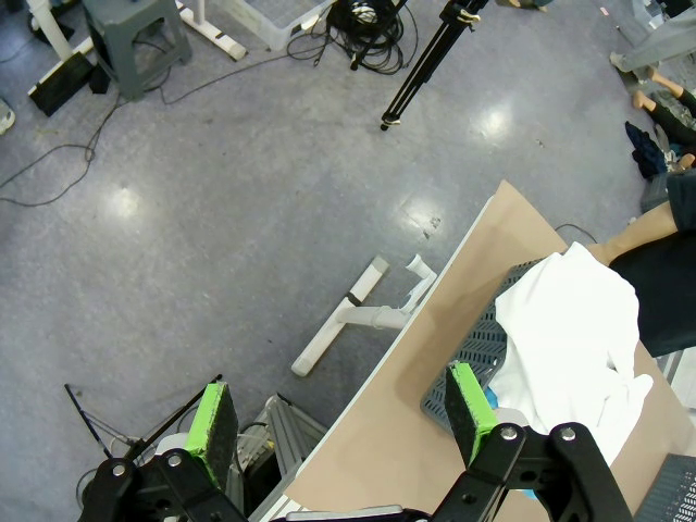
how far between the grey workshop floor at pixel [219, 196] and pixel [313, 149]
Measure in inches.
15.7 in.
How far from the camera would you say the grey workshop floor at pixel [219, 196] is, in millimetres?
1347 mm.
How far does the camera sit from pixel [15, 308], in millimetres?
1106 mm.
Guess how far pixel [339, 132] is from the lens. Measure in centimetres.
148.4 cm.
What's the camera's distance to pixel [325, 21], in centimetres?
152.1 cm.
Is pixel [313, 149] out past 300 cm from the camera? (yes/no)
No.
